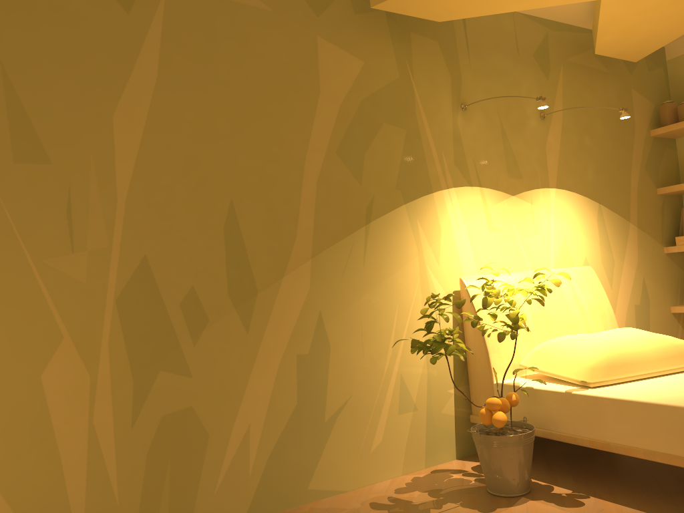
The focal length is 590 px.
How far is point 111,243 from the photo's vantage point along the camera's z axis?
2183 millimetres

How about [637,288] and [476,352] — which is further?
[637,288]

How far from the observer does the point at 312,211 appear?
8.63 ft

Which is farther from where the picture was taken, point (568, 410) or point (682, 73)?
point (682, 73)

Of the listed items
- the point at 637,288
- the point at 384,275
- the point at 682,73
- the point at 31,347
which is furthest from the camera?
the point at 682,73

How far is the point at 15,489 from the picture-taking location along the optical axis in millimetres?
1958

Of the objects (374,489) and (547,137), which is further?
(547,137)

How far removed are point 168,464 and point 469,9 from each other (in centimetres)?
239

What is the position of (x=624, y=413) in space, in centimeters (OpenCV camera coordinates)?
(106, 59, 223)

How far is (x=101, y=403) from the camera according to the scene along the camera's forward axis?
6.94ft

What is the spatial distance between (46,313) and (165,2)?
1297 mm

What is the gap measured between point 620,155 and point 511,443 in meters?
2.34

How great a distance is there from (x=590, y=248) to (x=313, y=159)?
1.92 meters

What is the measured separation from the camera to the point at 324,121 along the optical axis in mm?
2704

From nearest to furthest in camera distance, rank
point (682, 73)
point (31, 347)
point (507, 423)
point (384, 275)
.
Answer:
point (31, 347) < point (507, 423) < point (384, 275) < point (682, 73)

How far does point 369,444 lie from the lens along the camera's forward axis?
2671mm

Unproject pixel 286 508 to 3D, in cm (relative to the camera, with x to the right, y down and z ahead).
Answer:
(-23, 104, 244)

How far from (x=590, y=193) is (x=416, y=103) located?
137cm

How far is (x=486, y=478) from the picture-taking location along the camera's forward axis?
2.43 meters

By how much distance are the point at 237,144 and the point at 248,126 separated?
0.32ft

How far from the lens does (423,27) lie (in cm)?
306

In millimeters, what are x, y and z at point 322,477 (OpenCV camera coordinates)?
(-82, 948, 2536)

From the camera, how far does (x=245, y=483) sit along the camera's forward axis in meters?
2.36
